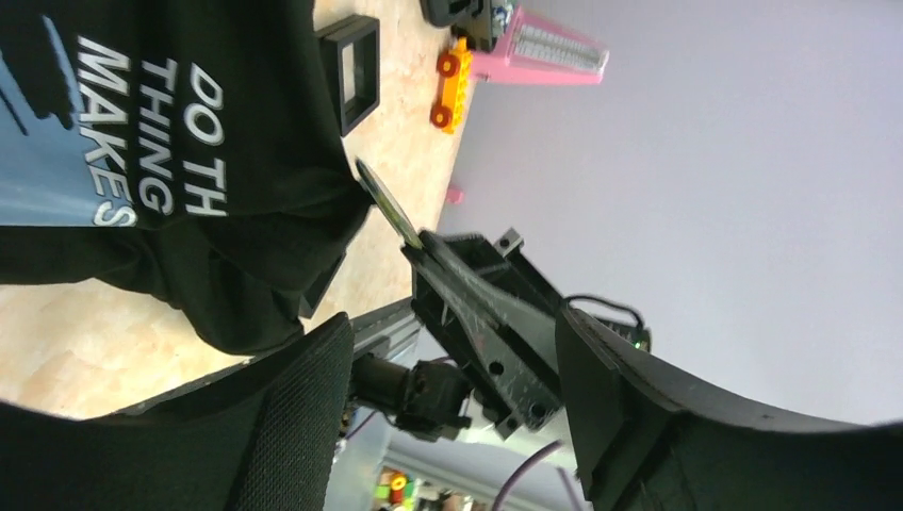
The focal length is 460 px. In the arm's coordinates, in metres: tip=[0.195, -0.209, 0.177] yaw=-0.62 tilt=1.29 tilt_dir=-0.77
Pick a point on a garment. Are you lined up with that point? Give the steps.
Garment: at (177, 84)
Going straight down, the gripper lands at: (45, 202)
Offset right in the image ≈ 0.027 m
Offset up in the image ≈ 0.049 m
Image right, in the arm's axes = (cos(yaw), sin(yaw)) = (cos(-0.62), sin(-0.62)) = (0.814, -0.581)
Image up, in the arm's axes = (-sin(yaw), cos(yaw)) = (0.581, 0.814)
Move = offset right × image right + offset up × image up = 0.027 × (0.814, -0.581) + 0.049 × (0.581, 0.814) = (0.050, 0.024) m
New position = tip + move = (0.195, -0.209) + (0.050, 0.024) = (0.245, -0.185) m
Length of the move = √(0.050² + 0.024²) = 0.055 m
Lined up (within 0.02 m)? 0.055 ≥ 0.02, so no
